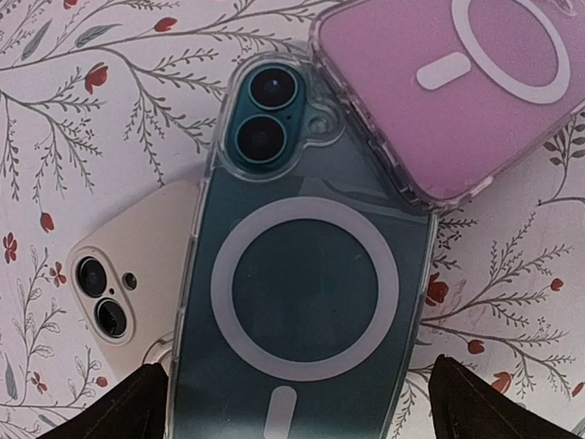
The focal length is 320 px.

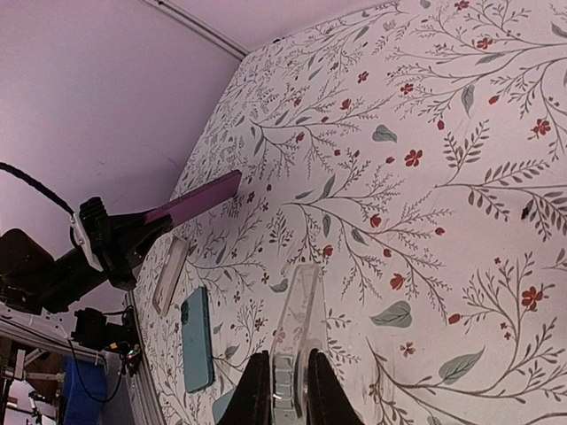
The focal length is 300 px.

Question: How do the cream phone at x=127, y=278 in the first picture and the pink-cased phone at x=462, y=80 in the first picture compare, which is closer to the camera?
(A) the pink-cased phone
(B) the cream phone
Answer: A

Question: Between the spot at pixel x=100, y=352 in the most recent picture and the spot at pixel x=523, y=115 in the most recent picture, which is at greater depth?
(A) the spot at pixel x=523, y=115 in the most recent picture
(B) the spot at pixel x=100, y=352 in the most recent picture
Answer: B

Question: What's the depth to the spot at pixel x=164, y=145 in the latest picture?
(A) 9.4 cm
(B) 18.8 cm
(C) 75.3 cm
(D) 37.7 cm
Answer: C

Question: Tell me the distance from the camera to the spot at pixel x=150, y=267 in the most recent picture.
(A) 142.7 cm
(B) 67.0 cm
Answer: B

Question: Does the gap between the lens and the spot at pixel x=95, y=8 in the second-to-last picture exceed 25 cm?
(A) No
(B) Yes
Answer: A

